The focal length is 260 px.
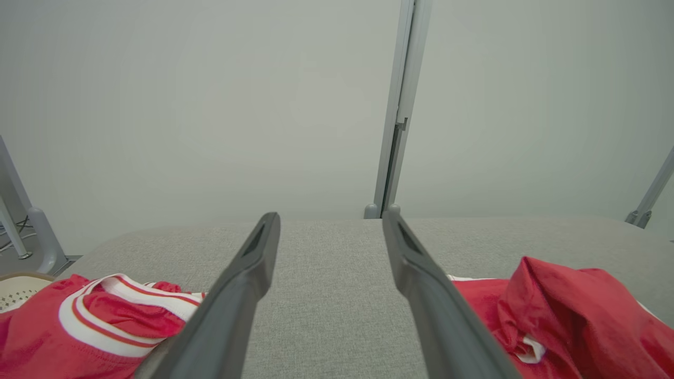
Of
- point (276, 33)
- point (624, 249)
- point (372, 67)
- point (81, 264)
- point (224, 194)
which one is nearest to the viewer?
point (81, 264)

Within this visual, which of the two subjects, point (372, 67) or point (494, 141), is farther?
point (494, 141)

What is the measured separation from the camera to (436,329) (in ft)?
0.201

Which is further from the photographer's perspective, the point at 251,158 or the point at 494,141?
the point at 494,141

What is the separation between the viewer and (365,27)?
600mm

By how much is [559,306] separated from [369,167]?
58.8cm

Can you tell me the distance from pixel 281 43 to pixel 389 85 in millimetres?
280

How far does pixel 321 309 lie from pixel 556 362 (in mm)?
215

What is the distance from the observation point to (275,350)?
23.4cm

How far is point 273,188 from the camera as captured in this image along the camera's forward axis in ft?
2.460

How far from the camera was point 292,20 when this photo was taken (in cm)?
57.5

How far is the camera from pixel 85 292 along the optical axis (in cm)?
21.5

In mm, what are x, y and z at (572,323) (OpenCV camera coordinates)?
(196, 102, 208)

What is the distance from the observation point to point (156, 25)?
0.538 m

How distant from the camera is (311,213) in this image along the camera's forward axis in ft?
2.605

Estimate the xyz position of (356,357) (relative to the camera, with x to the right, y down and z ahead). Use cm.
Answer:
(1.6, 14.0, 23.2)

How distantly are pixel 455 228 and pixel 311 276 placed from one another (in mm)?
283

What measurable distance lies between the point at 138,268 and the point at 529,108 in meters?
0.979

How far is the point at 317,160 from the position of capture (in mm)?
730

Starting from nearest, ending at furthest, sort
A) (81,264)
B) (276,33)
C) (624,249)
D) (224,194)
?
(81,264)
(624,249)
(276,33)
(224,194)

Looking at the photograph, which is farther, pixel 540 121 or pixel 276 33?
pixel 540 121

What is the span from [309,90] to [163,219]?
1.840 ft

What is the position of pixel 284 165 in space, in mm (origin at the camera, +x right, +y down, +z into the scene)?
(-151, -102, 724)
